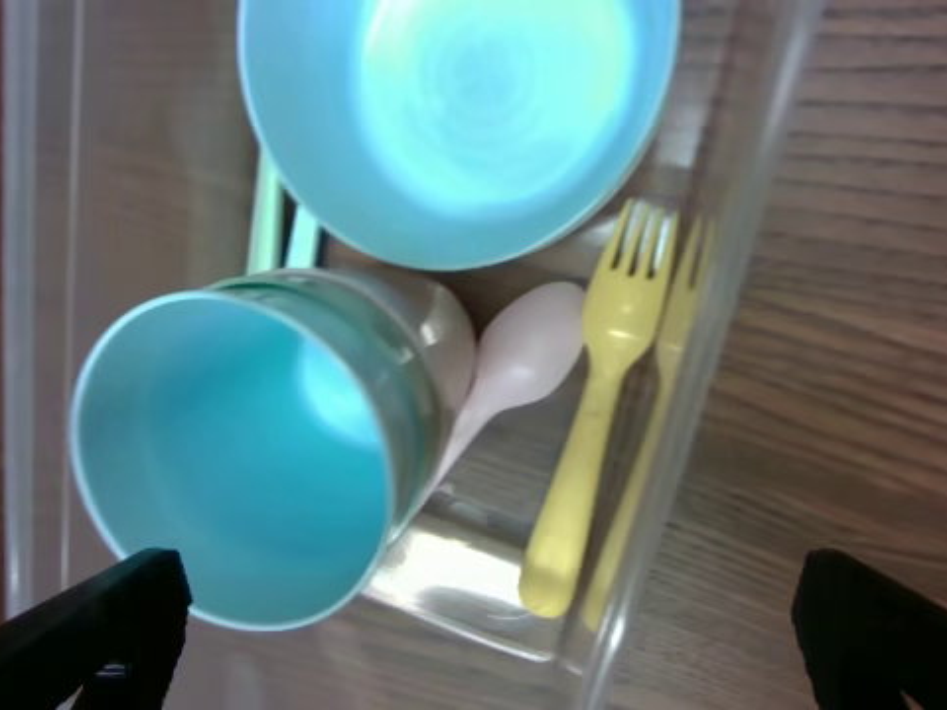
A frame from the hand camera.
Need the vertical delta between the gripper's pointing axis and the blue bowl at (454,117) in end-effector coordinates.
54 mm up.
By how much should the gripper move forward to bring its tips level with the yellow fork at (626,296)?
131 mm.
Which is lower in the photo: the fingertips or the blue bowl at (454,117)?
The fingertips.
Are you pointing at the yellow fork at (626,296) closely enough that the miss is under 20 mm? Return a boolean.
False
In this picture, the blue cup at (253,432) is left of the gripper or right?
Left.
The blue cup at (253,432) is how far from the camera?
181 mm.
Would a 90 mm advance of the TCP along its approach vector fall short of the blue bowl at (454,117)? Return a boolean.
True
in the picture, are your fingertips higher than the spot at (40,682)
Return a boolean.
True.
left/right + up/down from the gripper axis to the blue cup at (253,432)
65 mm left, 25 mm down.
